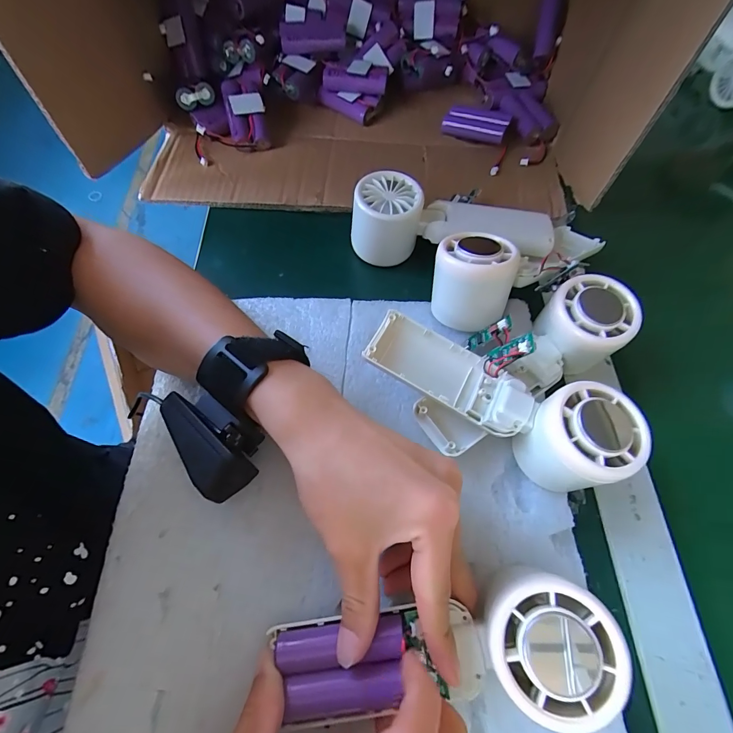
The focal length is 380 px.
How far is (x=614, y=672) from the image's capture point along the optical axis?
0.158m

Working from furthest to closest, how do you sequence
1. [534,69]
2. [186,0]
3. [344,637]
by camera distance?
[534,69] → [186,0] → [344,637]

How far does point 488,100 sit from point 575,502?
42.5 centimetres

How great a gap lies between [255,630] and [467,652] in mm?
112

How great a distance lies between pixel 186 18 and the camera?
375 millimetres

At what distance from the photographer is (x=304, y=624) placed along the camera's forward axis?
201mm

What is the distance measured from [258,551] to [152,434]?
0.108 meters

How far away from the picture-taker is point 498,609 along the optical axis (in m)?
0.173

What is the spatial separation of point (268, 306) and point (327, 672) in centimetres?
23.7

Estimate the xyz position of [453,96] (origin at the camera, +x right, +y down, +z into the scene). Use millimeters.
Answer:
(100, -311, 436)

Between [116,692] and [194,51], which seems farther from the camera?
[194,51]

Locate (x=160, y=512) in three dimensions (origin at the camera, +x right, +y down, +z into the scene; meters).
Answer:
(-0.125, 0.089, 0.231)

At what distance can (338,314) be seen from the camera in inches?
11.78

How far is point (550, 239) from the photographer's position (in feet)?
1.002

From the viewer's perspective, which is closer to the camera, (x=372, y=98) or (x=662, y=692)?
(x=662, y=692)

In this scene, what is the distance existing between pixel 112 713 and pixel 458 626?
17.8 centimetres

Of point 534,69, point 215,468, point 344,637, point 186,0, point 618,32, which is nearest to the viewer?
point 344,637

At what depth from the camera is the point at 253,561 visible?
0.224 meters

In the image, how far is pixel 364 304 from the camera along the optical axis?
1.004ft

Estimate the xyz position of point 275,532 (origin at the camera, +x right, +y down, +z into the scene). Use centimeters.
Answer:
(-5.6, 10.1, 23.1)

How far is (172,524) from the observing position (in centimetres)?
22.8

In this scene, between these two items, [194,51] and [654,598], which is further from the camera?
[194,51]

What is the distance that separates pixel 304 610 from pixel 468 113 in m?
0.454
